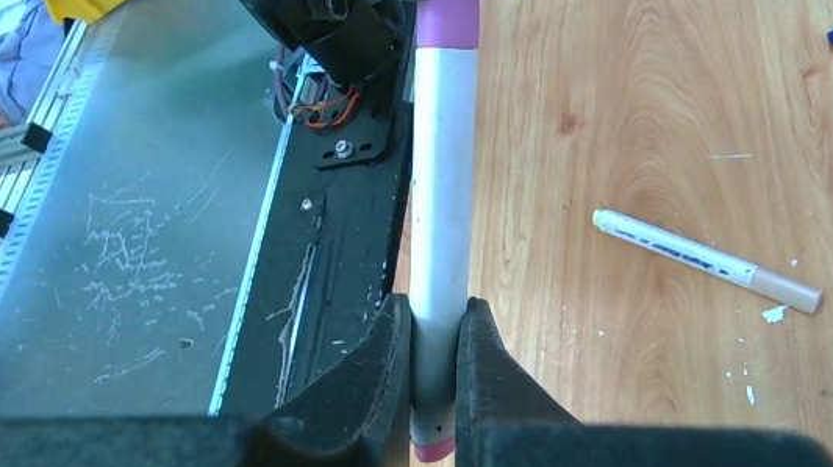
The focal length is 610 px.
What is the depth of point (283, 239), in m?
0.46
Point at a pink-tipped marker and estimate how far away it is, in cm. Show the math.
Position in the image: (446, 81)
Opposite edges: (413, 167), (472, 169)
Apparent span = √((472 − 413)² + (169 − 167)²) = 59 px
True span ≈ 1.2 cm
Distance from the camera = focal length × true span ÷ apparent span = 610 × 1.2 ÷ 59 = 12.4 cm
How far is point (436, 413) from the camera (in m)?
0.13
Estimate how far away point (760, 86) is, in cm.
35.1
